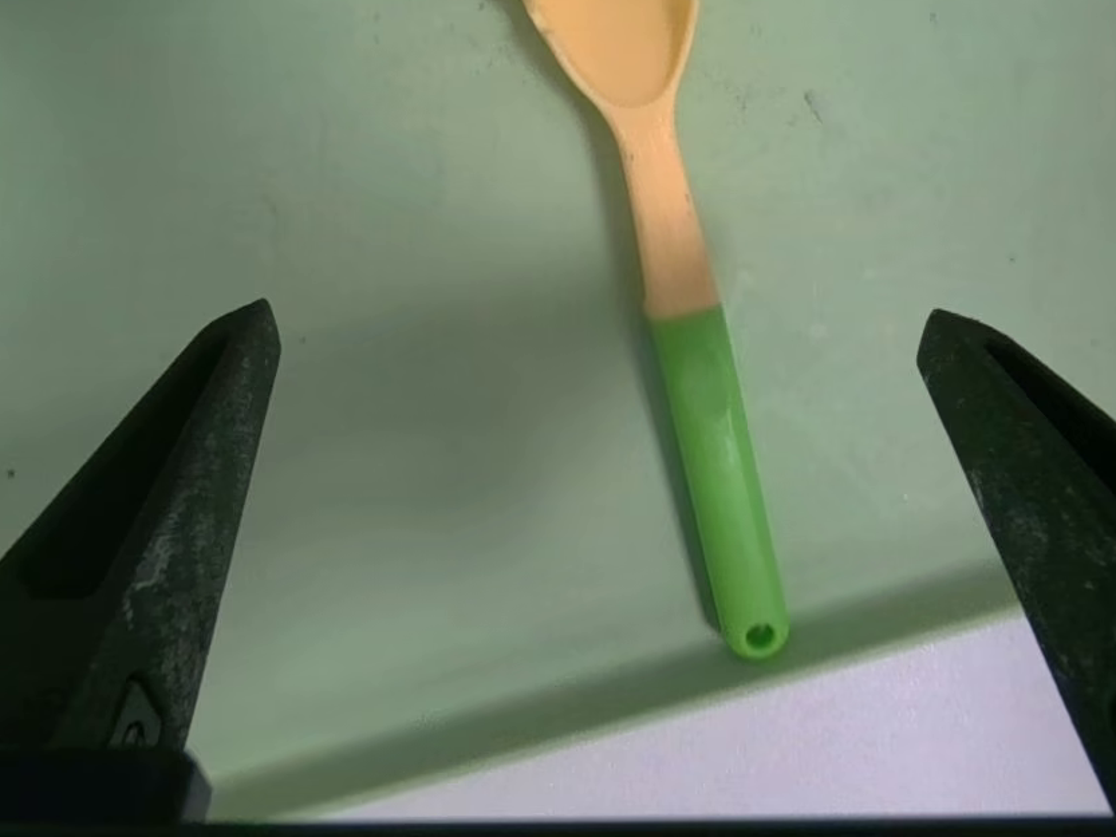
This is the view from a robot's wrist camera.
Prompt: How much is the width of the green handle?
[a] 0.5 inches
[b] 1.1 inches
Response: a

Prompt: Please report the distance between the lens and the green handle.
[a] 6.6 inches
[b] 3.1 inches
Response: a

